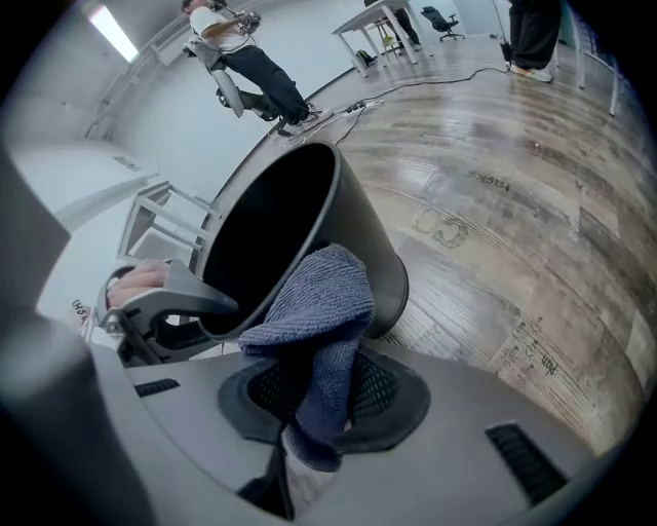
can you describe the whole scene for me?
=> a gripper has a blue cloth in front of a dark, open bin in a room with a wood-look floor and white walls. a person wearing some equipment is in the background, and someone else's legs show near the top right. there are also white tables, a black office chair and a cable running along the floor.
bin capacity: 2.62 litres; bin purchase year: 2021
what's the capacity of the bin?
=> the bin's capacity is 2.62 litres.
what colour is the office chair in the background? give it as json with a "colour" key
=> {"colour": "black"}
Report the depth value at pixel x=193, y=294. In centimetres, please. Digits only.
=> 11.8
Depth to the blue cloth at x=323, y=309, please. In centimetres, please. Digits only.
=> 7.0
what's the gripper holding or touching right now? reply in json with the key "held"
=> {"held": "blue cloth"}
